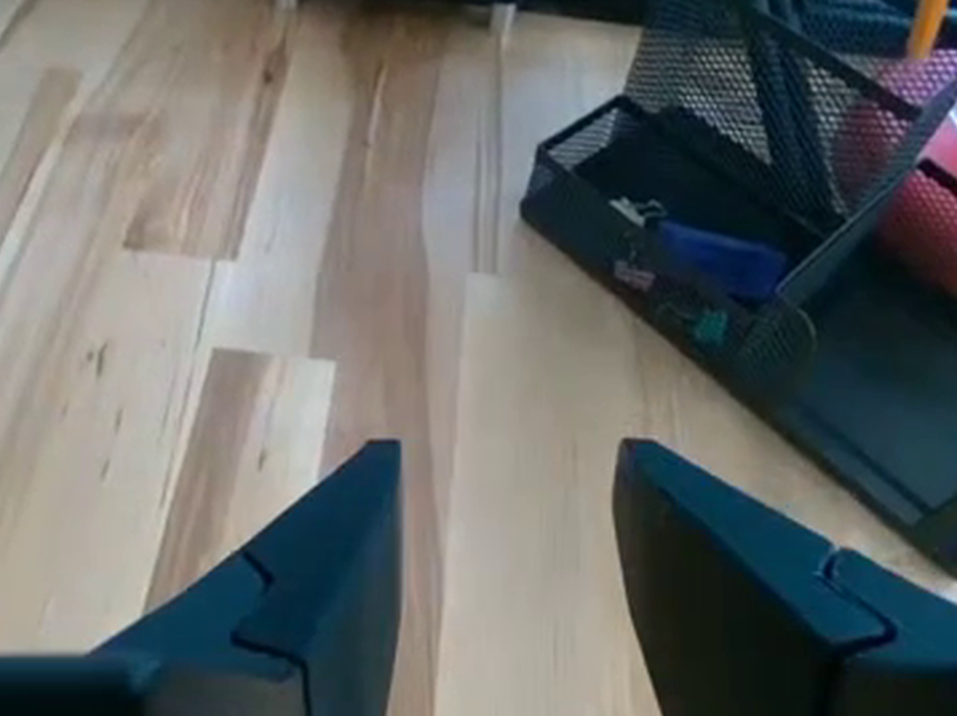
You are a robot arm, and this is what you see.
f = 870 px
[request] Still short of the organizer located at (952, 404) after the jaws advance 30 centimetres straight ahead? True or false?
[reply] false
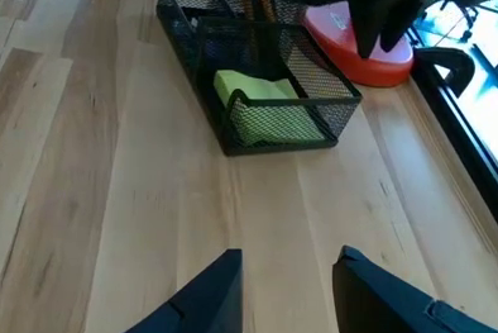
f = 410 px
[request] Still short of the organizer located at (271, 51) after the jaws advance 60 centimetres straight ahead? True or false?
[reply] false
